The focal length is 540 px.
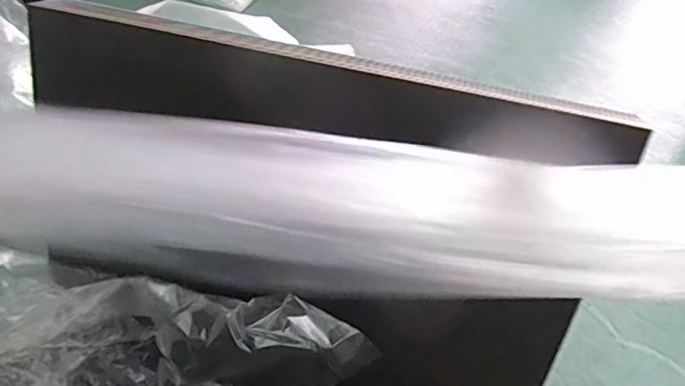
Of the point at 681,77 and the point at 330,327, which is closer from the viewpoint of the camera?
the point at 330,327

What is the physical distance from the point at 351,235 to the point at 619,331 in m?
0.424

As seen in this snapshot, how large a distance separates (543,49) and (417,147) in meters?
0.780

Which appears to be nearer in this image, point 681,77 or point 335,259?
point 335,259

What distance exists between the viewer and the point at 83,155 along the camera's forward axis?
0.223 meters

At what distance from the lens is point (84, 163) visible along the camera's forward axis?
8.88 inches

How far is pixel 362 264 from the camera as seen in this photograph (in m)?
0.235

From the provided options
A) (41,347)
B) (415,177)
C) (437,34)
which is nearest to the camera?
(415,177)

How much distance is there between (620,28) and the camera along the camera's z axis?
3.186 feet

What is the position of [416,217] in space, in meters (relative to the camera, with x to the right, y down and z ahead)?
(0.030, 0.010, 0.220)

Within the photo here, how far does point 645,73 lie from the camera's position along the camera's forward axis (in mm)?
882

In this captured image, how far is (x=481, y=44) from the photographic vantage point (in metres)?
0.848

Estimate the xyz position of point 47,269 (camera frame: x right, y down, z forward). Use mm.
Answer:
(-229, 59, 417)

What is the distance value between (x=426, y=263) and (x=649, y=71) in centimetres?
84.1

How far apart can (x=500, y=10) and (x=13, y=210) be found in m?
0.859

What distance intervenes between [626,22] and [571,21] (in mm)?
120

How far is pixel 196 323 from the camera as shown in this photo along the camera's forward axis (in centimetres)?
38.3

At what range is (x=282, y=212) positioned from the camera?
22.5 cm

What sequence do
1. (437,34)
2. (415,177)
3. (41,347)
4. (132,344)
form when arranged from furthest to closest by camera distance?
(437,34) > (132,344) > (41,347) > (415,177)

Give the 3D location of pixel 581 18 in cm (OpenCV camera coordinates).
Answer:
(43.3, -31.7, 96.8)

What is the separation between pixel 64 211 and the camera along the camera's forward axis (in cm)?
24.0

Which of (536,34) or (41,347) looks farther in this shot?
(536,34)

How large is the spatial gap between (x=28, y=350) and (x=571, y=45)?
88.7cm
